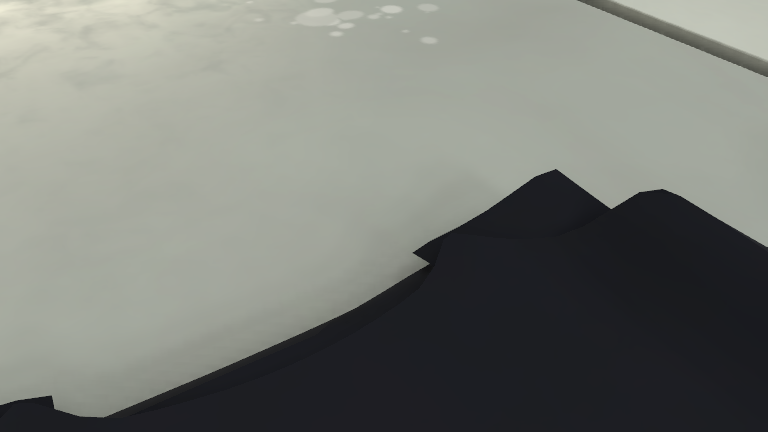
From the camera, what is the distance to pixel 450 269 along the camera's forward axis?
213 millimetres

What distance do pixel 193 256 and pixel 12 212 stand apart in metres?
0.095

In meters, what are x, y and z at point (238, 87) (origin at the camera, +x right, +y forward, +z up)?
(-0.094, 0.389, 0.083)

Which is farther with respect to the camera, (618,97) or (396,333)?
(618,97)

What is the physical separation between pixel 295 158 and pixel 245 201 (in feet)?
0.145

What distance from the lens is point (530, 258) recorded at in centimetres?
21.7

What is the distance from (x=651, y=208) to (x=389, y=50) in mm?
276

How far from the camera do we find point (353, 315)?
20.6 centimetres

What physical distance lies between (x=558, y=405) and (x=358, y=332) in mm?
65

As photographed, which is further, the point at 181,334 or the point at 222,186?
the point at 222,186

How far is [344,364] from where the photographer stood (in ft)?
0.606

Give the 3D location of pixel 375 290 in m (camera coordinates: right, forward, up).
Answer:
(-0.004, 0.257, -0.032)

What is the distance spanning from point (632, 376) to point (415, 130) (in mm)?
214

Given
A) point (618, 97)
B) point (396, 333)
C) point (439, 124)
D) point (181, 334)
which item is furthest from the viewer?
point (618, 97)

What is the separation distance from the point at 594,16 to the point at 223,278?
40.9 centimetres

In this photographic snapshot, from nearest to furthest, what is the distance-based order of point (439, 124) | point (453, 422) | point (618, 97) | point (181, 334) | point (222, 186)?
point (453, 422), point (181, 334), point (222, 186), point (439, 124), point (618, 97)

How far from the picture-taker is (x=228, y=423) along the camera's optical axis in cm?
16.8

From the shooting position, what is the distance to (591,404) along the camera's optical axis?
0.171m

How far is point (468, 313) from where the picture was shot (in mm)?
198

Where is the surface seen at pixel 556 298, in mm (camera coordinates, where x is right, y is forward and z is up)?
(58, 202, -28)

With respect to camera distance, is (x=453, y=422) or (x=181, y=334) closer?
(x=453, y=422)

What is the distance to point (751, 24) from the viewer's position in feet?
1.650

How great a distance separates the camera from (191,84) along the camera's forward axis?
389 mm
